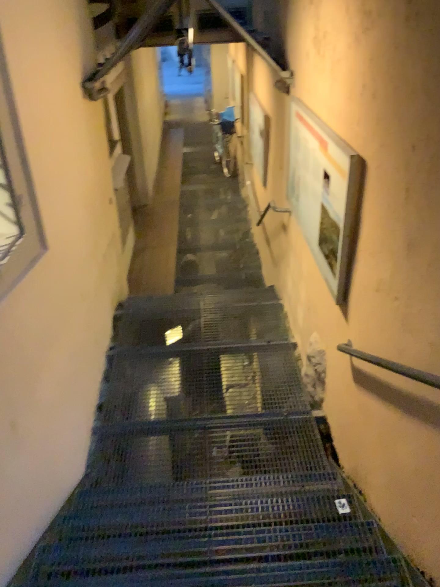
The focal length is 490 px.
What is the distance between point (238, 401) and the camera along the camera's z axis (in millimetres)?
3836

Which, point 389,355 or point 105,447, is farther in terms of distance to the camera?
point 105,447

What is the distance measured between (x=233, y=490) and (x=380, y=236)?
168cm

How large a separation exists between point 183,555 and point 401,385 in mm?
1288

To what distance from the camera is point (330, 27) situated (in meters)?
3.04

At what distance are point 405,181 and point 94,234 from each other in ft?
9.58

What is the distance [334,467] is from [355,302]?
1.21 metres

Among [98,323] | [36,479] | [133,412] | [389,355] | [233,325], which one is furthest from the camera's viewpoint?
[233,325]

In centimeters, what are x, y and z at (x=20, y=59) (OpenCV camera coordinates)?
(-109, -125, 270)

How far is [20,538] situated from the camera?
2.42 metres

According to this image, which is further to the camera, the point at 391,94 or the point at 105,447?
the point at 105,447

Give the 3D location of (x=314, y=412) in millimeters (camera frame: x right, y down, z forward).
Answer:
(716, 947, 3703)

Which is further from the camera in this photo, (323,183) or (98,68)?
(98,68)

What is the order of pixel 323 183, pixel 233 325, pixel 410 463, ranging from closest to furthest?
pixel 410 463, pixel 323 183, pixel 233 325

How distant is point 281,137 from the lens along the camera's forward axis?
4.72 metres

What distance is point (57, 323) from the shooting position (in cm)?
313

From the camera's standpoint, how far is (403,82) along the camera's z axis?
1.94 metres

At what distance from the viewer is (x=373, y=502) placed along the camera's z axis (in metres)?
2.44

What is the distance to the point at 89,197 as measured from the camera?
13.6 ft

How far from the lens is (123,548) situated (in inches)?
91.0

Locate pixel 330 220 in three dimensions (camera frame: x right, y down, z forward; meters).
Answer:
(0.70, -0.43, 3.12)

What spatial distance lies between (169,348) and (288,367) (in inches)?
42.7

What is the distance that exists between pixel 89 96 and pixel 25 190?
5.45ft
